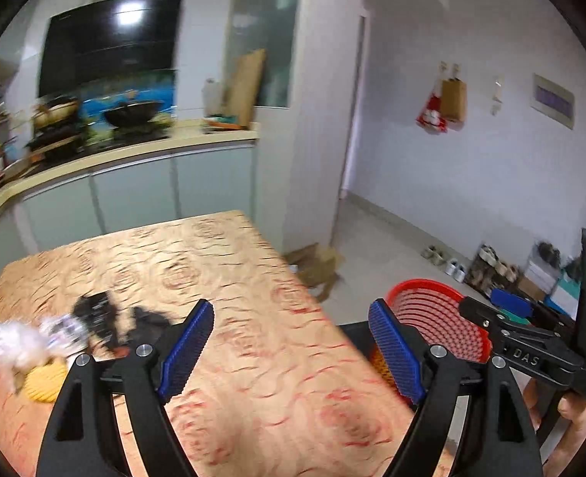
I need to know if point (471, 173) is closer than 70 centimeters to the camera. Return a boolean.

false

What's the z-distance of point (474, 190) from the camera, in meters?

The depth is 1.387 meters.

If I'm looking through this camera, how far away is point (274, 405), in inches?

Maybe 7.3 inches.

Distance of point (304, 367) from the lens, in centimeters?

Its depth is about 22.5 centimeters.

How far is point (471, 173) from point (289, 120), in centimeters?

It's about 148.3 centimeters.

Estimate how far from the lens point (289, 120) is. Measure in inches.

That's 31.7 inches.

